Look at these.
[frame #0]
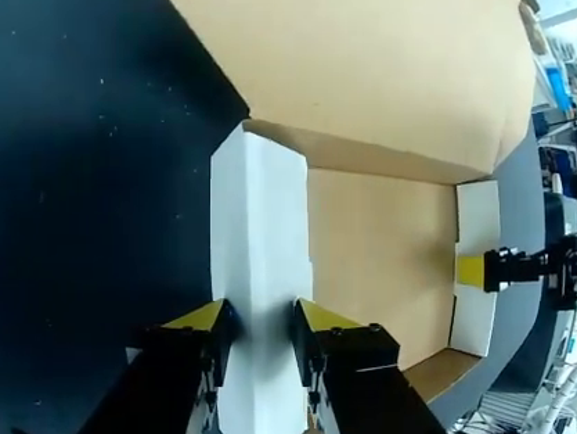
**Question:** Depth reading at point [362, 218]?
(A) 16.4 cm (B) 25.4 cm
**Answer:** (A) 16.4 cm

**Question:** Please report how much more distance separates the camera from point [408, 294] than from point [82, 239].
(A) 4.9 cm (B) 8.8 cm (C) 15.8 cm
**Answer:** (B) 8.8 cm

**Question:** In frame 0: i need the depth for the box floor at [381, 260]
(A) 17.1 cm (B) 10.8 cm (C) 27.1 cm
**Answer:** (A) 17.1 cm

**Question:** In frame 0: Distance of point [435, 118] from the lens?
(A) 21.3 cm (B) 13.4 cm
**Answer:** (B) 13.4 cm

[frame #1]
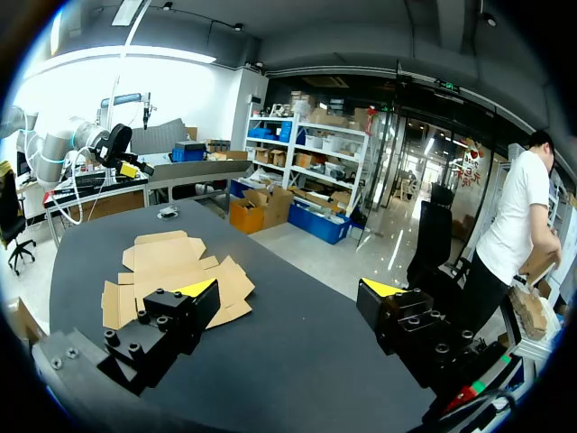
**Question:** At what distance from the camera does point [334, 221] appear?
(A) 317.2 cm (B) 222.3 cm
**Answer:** (B) 222.3 cm

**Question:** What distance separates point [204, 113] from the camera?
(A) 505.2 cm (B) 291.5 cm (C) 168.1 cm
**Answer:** (B) 291.5 cm

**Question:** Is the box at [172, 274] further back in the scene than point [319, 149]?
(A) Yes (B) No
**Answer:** (B) No

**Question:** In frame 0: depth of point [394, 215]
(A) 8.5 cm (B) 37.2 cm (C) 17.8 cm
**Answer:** (C) 17.8 cm

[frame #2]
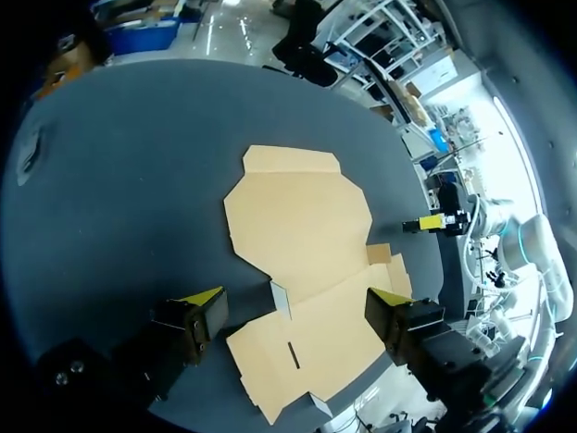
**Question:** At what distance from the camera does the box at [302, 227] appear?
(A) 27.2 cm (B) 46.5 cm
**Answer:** (A) 27.2 cm

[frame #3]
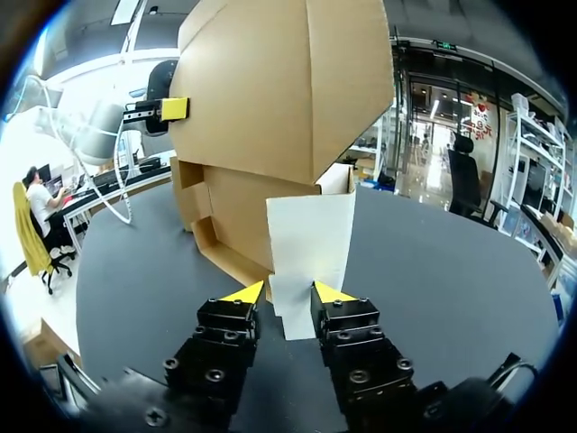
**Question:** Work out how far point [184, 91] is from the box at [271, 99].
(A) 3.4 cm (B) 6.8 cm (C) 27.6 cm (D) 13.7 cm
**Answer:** (D) 13.7 cm

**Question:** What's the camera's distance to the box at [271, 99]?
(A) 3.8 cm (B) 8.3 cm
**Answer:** (B) 8.3 cm

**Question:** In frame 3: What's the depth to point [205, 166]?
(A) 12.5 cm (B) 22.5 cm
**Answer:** (B) 22.5 cm

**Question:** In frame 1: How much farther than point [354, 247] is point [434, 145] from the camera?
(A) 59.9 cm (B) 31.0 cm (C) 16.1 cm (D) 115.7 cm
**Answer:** (D) 115.7 cm

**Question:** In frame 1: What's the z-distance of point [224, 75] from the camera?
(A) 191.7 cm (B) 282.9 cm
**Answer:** (B) 282.9 cm

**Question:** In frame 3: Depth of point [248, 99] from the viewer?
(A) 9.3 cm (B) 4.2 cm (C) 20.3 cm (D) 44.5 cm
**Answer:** (A) 9.3 cm

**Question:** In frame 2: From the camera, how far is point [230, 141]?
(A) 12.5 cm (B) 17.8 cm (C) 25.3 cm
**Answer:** (C) 25.3 cm

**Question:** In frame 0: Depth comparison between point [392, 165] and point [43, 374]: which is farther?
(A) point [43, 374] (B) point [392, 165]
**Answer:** (B) point [392, 165]

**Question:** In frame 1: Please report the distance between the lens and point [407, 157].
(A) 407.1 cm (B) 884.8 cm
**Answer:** (A) 407.1 cm

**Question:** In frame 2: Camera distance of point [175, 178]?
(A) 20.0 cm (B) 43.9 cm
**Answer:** (A) 20.0 cm

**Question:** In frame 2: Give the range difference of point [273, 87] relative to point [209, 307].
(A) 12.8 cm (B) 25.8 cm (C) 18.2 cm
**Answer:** (B) 25.8 cm

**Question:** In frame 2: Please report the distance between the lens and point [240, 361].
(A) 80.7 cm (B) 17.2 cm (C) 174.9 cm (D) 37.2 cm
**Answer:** (B) 17.2 cm

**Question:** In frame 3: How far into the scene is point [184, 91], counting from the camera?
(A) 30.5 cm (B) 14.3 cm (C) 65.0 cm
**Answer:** (B) 14.3 cm

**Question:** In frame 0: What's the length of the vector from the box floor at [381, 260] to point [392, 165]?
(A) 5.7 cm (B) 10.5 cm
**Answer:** (A) 5.7 cm

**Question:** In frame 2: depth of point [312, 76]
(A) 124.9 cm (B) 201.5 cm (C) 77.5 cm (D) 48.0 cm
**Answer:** (A) 124.9 cm

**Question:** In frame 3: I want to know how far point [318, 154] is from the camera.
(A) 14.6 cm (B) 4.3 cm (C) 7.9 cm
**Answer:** (C) 7.9 cm

